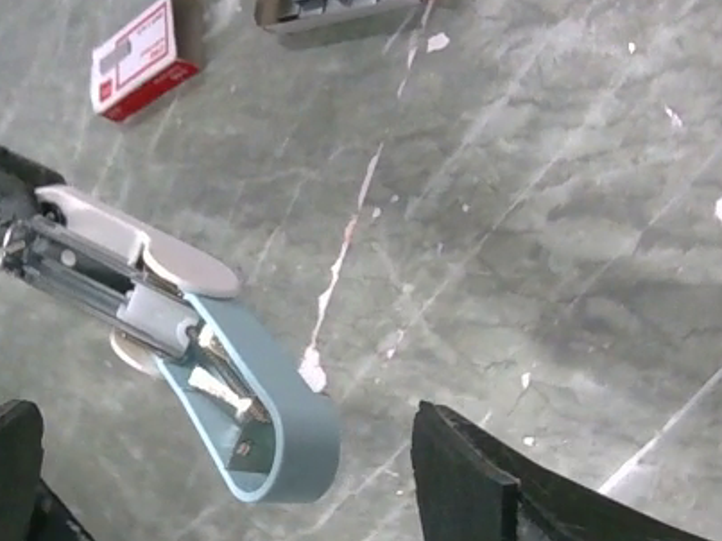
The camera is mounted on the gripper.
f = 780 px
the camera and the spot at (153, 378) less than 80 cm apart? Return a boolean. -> True
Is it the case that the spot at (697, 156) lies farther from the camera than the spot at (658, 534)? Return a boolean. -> True
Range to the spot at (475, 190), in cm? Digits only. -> 25.7
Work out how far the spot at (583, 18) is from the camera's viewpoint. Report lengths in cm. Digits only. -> 24.3
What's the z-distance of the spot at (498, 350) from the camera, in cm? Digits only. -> 24.1
